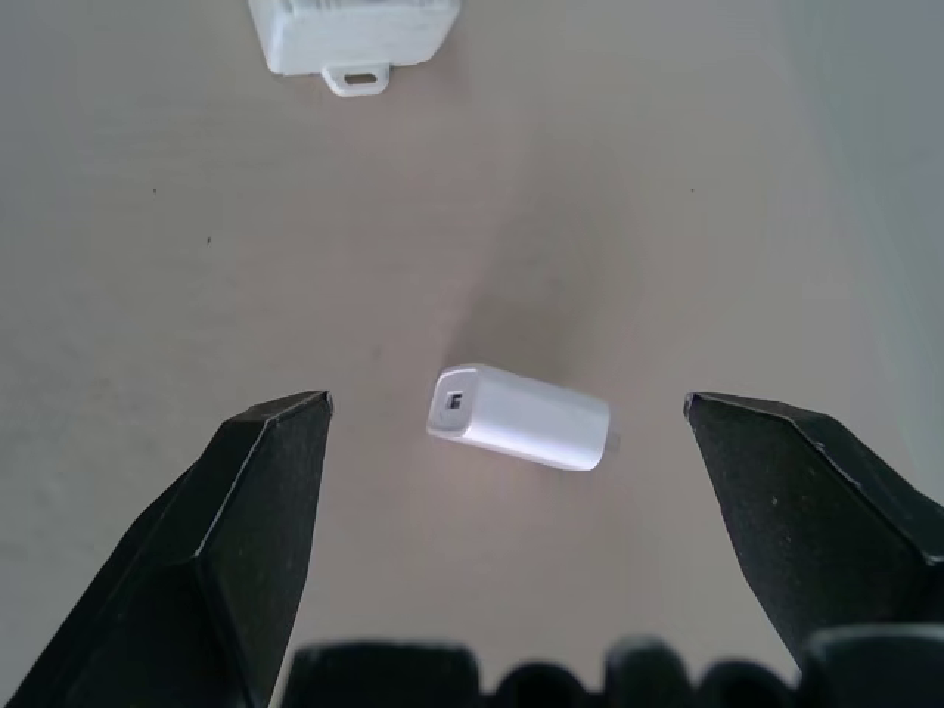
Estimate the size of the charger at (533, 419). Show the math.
Real span ~ 6.1 cm
Edges: (434, 393), (607, 439)
Span in pixels = sqrt((607 - 434)**2 + (439 - 393)**2) = 179 px
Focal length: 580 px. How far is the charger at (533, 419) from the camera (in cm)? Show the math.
Distance = focal length * real span / span in pixels = 580 * 6.1 / 179 = 19.8 cm
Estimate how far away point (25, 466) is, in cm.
15.3
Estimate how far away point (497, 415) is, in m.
0.179
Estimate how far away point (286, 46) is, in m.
0.177
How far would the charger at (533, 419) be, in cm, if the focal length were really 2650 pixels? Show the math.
Distance = focal length * real span / span in pixels = 2650 * 6.1 / 179 = 90.3 cm
